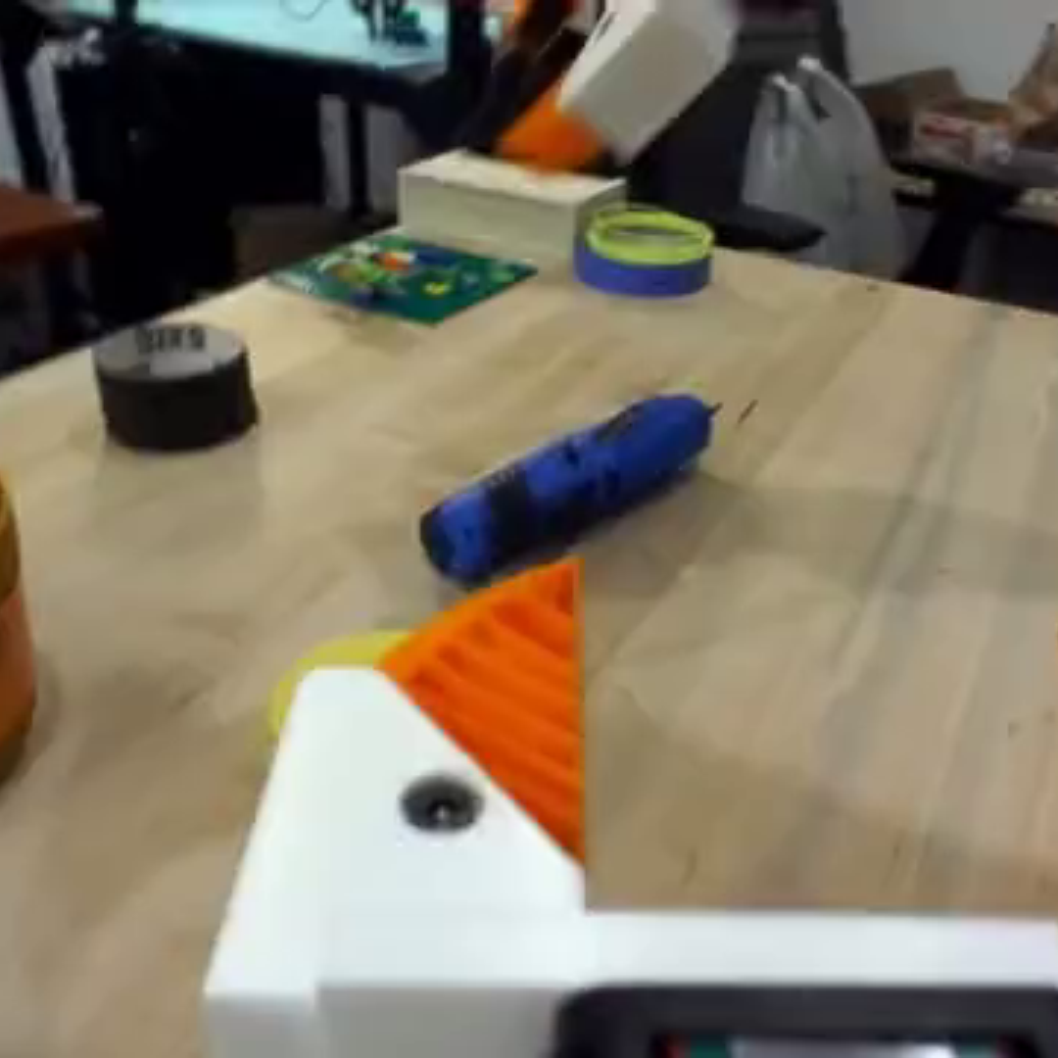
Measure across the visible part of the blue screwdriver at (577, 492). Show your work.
Actual size ≈ 4.8 cm
Edges: (552, 442), (593, 524)
Size in pixels = √((593 − 552)² + (524 − 442)²) = 92 px
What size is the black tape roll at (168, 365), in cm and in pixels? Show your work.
Actual size ≈ 8.2 cm
Edges: (100, 399), (247, 374)
Size in pixels = √((247 − 100)² + (399 − 374)²) = 149 px
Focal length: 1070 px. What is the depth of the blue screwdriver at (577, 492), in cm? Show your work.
Distance = focal length × actual size ÷ size in pixels = 1070 × 4.8 ÷ 92 = 55.8 cm
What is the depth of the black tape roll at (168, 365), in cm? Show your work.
Distance = focal length × actual size ÷ size in pixels = 1070 × 8.2 ÷ 149 = 58.9 cm
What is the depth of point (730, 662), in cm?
48.4
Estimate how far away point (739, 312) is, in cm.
87.9
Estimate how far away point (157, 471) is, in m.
0.599
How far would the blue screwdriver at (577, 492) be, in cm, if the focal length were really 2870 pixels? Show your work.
Distance = focal length × actual size ÷ size in pixels = 2870 × 4.8 ÷ 92 = 149.7 cm
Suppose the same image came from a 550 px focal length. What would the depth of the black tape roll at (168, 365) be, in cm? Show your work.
Distance = focal length × actual size ÷ size in pixels = 550 × 8.2 ÷ 149 = 30.3 cm
